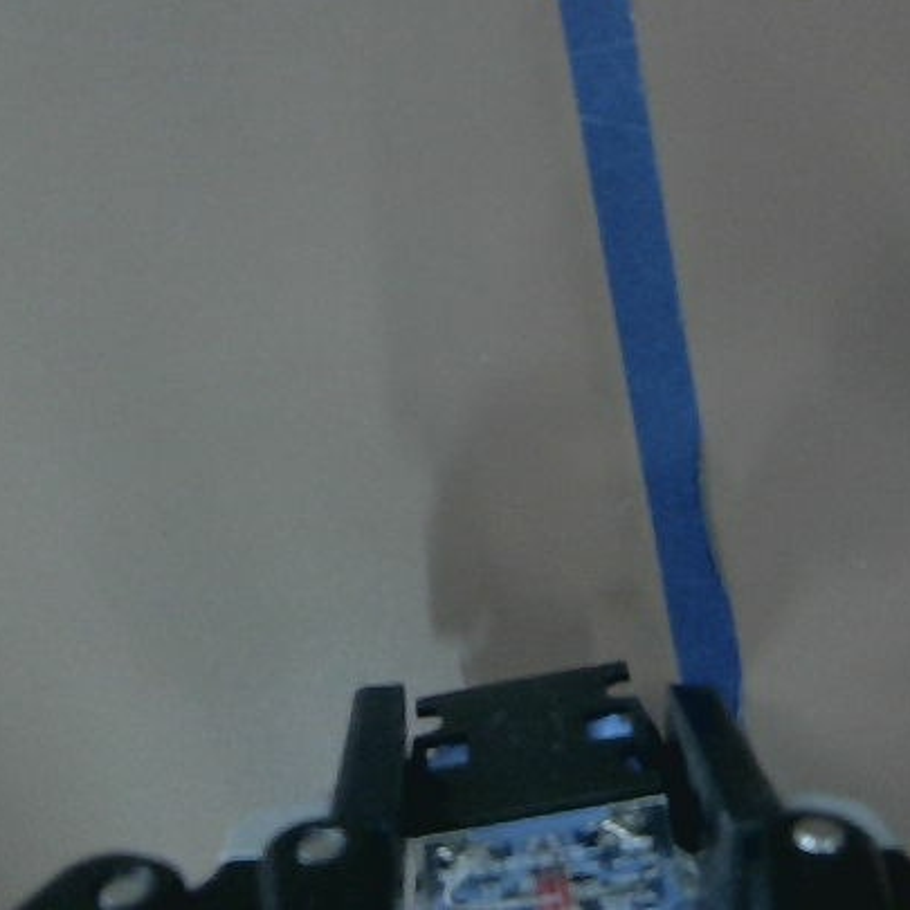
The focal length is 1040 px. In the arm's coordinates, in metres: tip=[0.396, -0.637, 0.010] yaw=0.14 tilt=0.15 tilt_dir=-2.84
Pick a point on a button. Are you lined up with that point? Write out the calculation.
Button: at (538, 854)
Going straight down, the gripper lands at: (536, 750)
Offset right in the image ≈ 0.002 m
Offset up in the image ≈ -0.001 m
Image right, in the arm's axes = (cos(yaw), sin(yaw)) = (cos(0.14), sin(0.14)) = (0.990, 0.140)
Image up, in the arm's axes = (-sin(yaw), cos(yaw)) = (-0.140, 0.990)
Move = offset right · image right + offset up · image up = 0.002 · (0.990, 0.140) + (-0.001) · (-0.140, 0.990) = (0.002, -0.001) m
Target = tip + move = (0.396, -0.637) + (0.002, -0.001) = (0.398, -0.638) m
Distance to move = √(0.002² + (-0.001)²) = 0.002 m
Lined up (within 0.02 m)? 0.002 < 0.02, so yes
